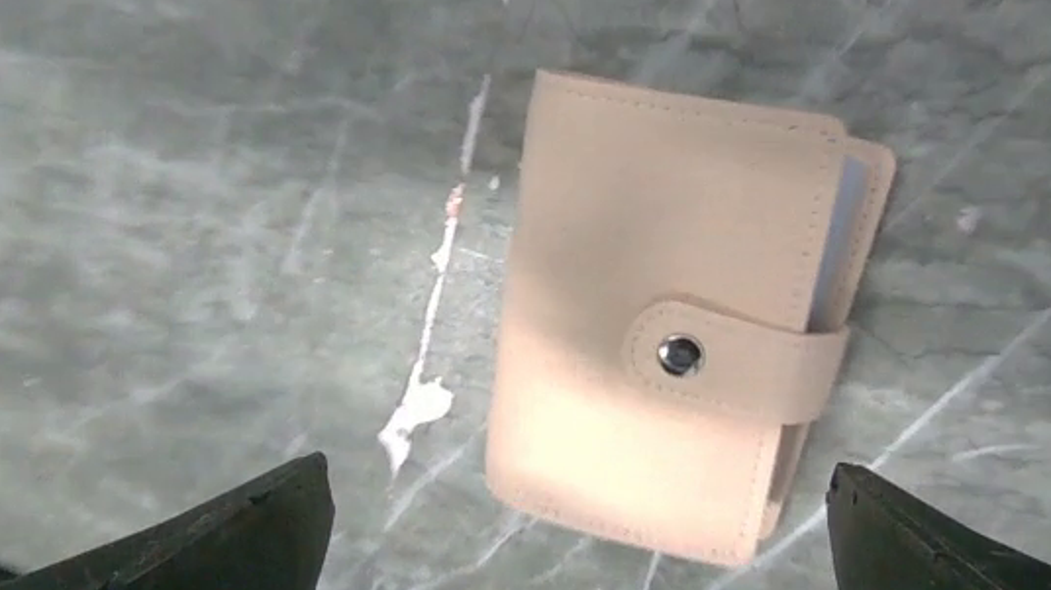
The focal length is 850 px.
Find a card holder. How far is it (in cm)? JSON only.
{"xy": [669, 312], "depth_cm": 18.0}
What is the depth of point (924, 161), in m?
0.187
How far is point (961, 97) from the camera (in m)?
0.181
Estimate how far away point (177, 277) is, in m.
0.242
